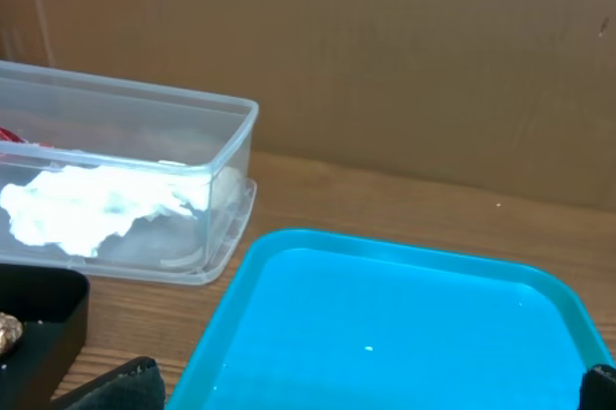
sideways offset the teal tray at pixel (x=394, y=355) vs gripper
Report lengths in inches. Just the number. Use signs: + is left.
-0.6
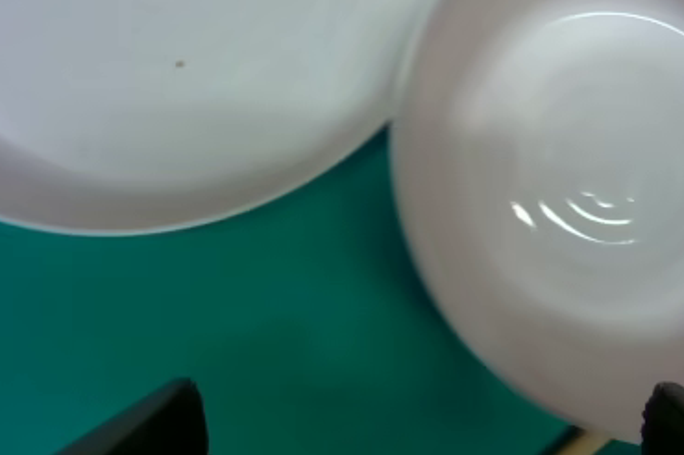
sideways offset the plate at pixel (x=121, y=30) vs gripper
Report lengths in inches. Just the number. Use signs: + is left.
3.3
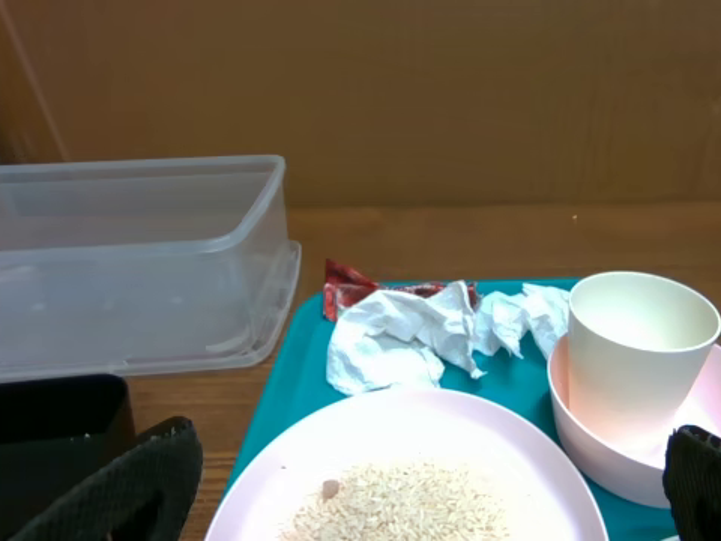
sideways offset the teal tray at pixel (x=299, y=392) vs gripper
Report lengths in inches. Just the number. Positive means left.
3.6
